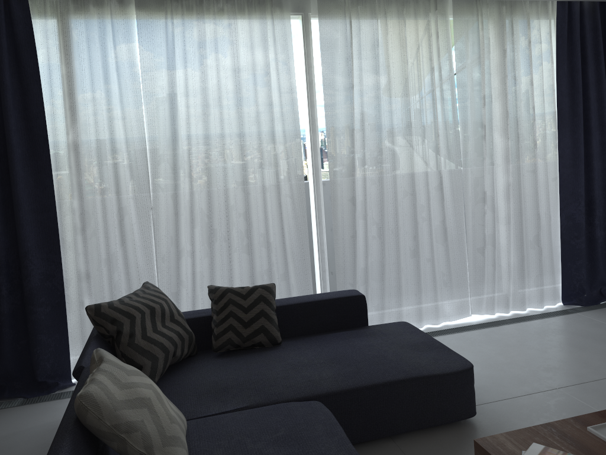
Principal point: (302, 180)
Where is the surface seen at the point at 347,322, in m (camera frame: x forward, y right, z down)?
(3.32, 0.28, 0.90)

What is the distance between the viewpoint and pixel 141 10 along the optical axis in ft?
11.8

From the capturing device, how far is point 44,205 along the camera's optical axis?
3414 mm

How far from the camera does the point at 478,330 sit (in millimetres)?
3989

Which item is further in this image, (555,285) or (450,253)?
(555,285)

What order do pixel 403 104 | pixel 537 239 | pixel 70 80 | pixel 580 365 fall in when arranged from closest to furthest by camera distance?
pixel 580 365 → pixel 70 80 → pixel 403 104 → pixel 537 239

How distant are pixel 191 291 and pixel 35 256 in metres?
1.04

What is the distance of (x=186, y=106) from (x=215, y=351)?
1683 mm

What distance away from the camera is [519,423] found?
2595 millimetres

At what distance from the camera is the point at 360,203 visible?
4.00 m

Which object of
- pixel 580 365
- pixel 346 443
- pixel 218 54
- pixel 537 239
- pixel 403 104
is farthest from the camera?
pixel 537 239

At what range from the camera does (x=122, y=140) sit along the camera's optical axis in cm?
360

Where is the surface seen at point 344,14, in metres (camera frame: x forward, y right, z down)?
(3.89, 0.31, -1.24)

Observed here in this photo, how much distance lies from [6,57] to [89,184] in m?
0.94

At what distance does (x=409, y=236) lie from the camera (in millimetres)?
4089

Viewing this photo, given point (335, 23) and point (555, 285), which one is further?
point (555, 285)

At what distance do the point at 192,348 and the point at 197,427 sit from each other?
81 cm

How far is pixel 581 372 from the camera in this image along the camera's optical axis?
312cm

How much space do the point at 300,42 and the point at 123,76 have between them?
1323mm

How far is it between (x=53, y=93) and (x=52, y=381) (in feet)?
6.19

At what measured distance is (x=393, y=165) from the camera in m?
4.02

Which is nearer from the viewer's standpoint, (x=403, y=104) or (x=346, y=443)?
(x=346, y=443)

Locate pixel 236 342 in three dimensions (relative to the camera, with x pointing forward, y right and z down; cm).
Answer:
(294, -37, 91)
